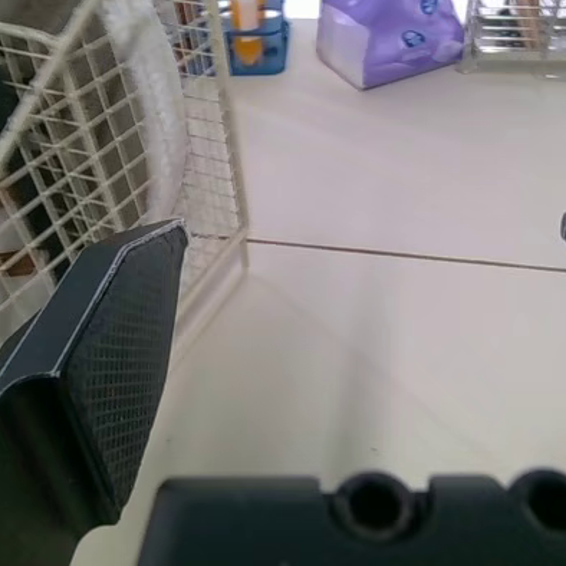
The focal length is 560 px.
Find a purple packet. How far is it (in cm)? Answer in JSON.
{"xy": [387, 20], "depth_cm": 51.3}
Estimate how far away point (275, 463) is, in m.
0.260
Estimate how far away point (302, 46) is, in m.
0.612
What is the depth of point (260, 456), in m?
0.263
